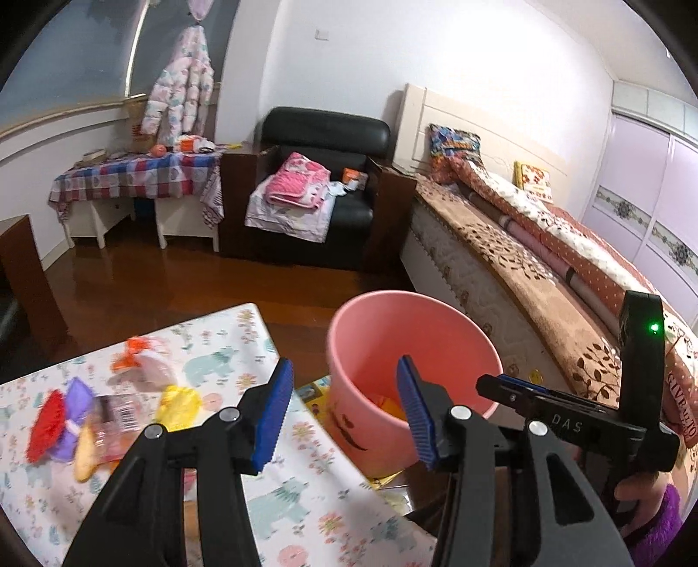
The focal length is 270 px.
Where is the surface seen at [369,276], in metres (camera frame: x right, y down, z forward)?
(0.116, -0.102, 1.397)

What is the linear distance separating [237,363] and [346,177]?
1336 millimetres

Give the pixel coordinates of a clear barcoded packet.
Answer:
(115, 409)

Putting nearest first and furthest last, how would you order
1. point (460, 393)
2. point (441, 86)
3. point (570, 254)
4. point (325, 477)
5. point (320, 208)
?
1. point (325, 477)
2. point (460, 393)
3. point (570, 254)
4. point (320, 208)
5. point (441, 86)

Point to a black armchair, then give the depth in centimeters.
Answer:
[323, 192], 116.8 centimeters

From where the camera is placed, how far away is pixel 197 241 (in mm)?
1390

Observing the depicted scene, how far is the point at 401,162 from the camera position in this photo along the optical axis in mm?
1600

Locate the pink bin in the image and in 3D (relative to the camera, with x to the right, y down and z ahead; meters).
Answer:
(393, 341), at (0.075, 0.073, 0.431)

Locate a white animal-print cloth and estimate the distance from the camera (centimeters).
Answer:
(301, 492), 18.5 centimeters

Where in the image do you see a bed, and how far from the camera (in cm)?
[545,280], 61.0 cm

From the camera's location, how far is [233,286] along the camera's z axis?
1.151 meters

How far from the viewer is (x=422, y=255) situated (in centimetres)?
113.6

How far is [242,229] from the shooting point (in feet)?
3.979

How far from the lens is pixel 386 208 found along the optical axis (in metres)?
1.200

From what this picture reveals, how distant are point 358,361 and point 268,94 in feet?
5.948

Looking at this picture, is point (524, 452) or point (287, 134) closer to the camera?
point (524, 452)

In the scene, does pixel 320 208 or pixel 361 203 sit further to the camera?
pixel 361 203

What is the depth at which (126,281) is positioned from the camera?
1014 millimetres

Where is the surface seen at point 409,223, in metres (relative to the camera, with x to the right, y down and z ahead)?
(0.307, -0.354, 1.260)

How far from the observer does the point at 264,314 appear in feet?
3.466

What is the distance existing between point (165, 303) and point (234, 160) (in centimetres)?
69.8

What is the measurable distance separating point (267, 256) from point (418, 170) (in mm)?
1137
